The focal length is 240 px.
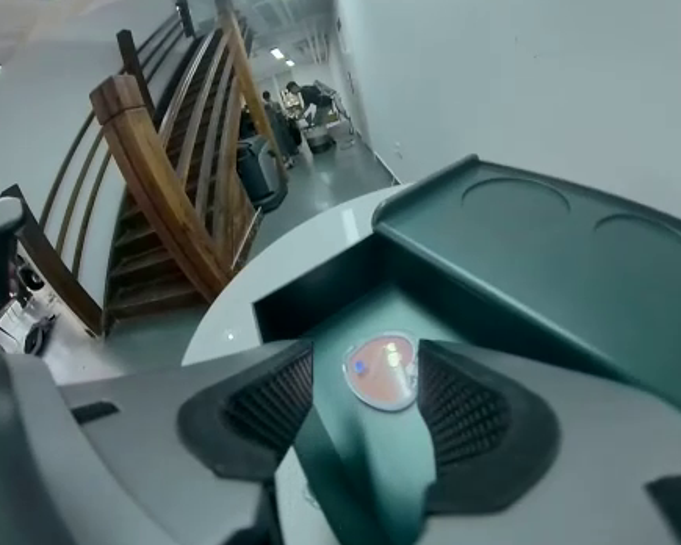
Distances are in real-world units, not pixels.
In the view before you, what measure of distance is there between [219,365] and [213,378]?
0.033ft

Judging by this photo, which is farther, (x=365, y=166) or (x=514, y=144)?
(x=365, y=166)

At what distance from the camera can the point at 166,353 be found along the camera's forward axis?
4.306 ft

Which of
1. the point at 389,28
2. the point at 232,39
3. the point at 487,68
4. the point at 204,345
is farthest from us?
the point at 232,39

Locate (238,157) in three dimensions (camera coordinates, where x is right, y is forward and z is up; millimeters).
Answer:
(-973, 1952, 1032)

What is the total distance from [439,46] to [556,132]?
549 mm

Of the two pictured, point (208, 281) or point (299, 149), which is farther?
point (299, 149)

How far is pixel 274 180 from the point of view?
2.33 meters

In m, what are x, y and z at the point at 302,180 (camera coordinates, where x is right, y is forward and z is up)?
(-0.495, 2.834, 1.147)

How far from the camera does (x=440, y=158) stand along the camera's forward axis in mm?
887

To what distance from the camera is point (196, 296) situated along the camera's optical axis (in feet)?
4.75

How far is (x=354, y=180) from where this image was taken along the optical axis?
2.38 m

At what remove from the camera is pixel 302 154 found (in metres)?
3.90

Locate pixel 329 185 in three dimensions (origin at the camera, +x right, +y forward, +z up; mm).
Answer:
(-133, 2496, 956)

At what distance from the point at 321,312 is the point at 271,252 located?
0.509 ft

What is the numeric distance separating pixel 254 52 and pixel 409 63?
4.31 meters

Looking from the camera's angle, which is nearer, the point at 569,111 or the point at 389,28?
the point at 569,111

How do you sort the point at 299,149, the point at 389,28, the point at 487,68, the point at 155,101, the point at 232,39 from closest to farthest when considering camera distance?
1. the point at 487,68
2. the point at 389,28
3. the point at 232,39
4. the point at 155,101
5. the point at 299,149

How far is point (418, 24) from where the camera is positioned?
55.4 cm

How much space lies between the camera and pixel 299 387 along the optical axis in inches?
4.56

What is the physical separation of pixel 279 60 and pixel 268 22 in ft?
2.61

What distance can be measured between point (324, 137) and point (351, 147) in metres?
0.57

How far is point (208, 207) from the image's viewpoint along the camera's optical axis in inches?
58.27
